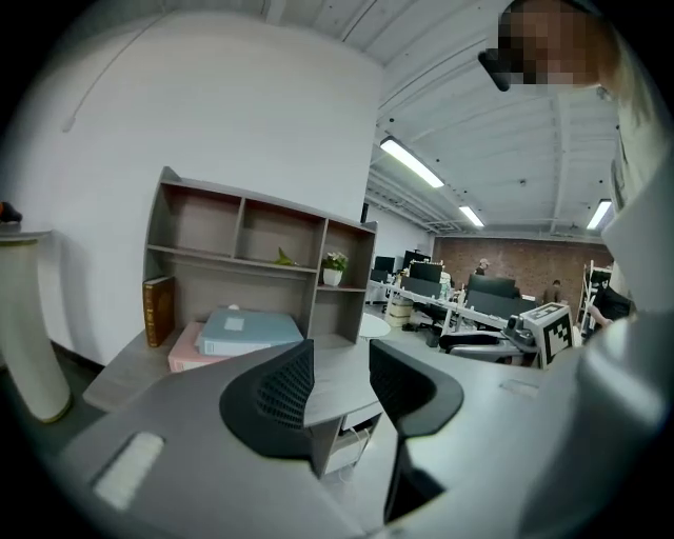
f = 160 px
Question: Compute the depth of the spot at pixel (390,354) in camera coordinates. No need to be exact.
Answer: 0.1 m.

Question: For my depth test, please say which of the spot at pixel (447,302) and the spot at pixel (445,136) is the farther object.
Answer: The spot at pixel (447,302).

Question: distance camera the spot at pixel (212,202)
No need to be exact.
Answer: 0.5 m.

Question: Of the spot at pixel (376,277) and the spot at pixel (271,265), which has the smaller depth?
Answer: The spot at pixel (271,265).

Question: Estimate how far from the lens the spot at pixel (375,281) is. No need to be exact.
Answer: 3.4 m.

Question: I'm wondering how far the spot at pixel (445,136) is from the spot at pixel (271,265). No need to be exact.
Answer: 2.5 m.

